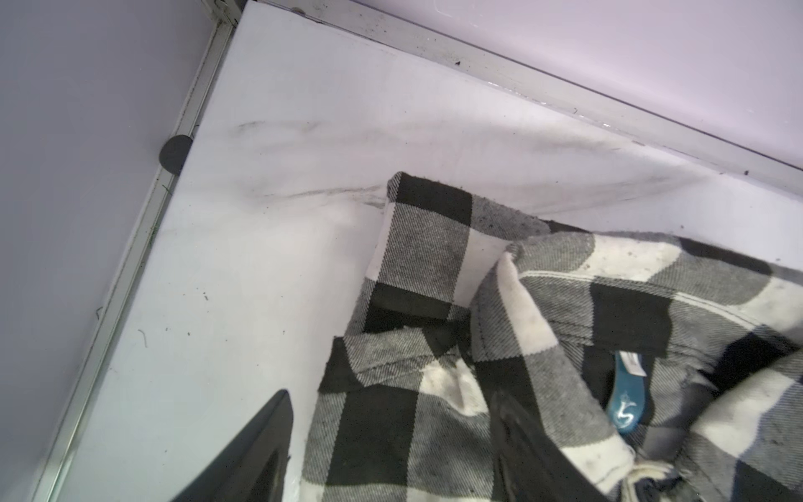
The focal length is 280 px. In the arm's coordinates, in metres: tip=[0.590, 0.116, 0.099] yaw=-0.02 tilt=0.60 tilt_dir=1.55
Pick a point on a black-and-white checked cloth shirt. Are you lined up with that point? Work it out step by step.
Black-and-white checked cloth shirt: at (506, 300)
Going straight down, the gripper lands at: (393, 381)
Offset right in the image: about 0.043 m
Offset up in the image: about 0.033 m
Image right, in the arm's axes = (cos(yaw), sin(yaw)) = (cos(-0.02), sin(-0.02)) = (1.000, -0.020)
Image up, in the arm's axes = (-sin(yaw), cos(yaw)) = (0.020, 1.000)
Move = offset right * image right + offset up * image up = 0.043 * (1.000, -0.020) + 0.033 * (0.020, 1.000) = (0.044, 0.032) m
New position = tip + move = (0.590, 0.116) + (0.044, 0.032) = (0.634, 0.148) m
Distance to move = sqrt(0.044^2 + 0.032^2) = 0.054 m
Lined up (within 0.02 m)? 0.054 >= 0.02, so no
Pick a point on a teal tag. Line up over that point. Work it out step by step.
Teal tag: at (625, 405)
Going straight down, the gripper lands at: (393, 381)
Offset right in the image: about 0.099 m
Offset up in the image: about -0.009 m
Image right, in the arm's axes = (cos(yaw), sin(yaw)) = (cos(-0.02), sin(-0.02)) = (1.000, -0.020)
Image up, in the arm's axes = (-sin(yaw), cos(yaw)) = (0.020, 1.000)
Move = offset right * image right + offset up * image up = 0.099 * (1.000, -0.020) + (-0.009) * (0.020, 1.000) = (0.099, -0.011) m
New position = tip + move = (0.590, 0.116) + (0.099, -0.011) = (0.689, 0.105) m
Distance to move = sqrt(0.099^2 + (-0.011)^2) = 0.100 m
Lined up before the move (within 0.02 m)? 0.100 >= 0.02, so no
